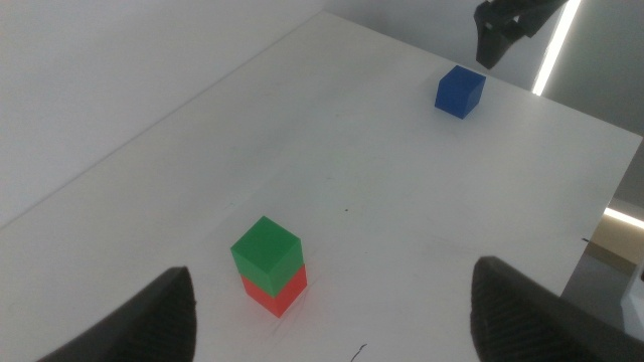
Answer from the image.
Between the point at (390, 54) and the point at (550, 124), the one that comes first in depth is the point at (550, 124).
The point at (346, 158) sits twenty-seven inches from the camera.
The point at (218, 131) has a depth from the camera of thirty inches.
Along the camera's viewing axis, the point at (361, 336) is twenty inches out.
